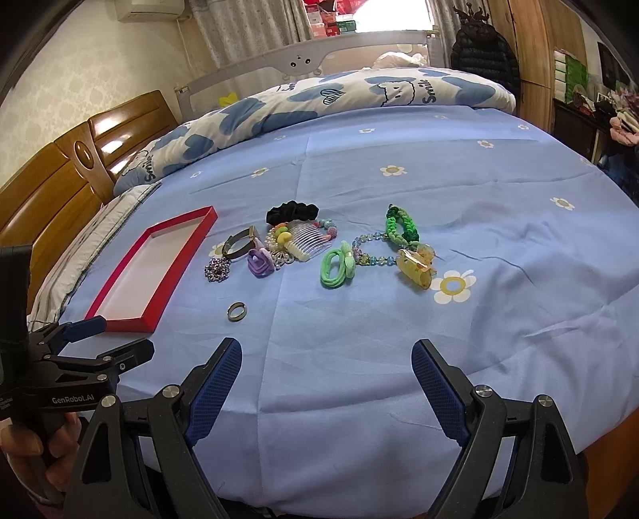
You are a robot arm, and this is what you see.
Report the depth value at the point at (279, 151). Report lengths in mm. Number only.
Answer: 659
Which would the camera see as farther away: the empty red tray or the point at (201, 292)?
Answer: empty red tray
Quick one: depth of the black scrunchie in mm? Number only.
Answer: 336
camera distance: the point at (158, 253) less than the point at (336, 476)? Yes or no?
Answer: No.
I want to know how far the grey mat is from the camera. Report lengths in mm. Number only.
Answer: Not found.
